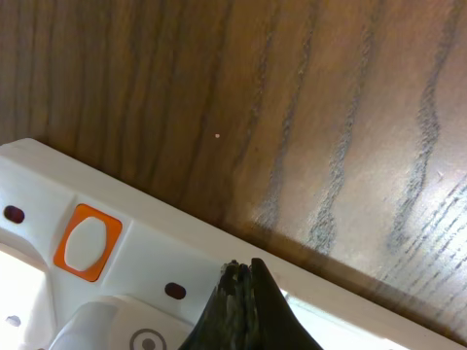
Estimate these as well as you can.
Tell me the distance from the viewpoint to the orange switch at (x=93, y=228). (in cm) 9.6 cm
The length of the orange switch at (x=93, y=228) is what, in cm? 2.2 cm
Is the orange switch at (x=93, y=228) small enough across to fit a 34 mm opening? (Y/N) Y
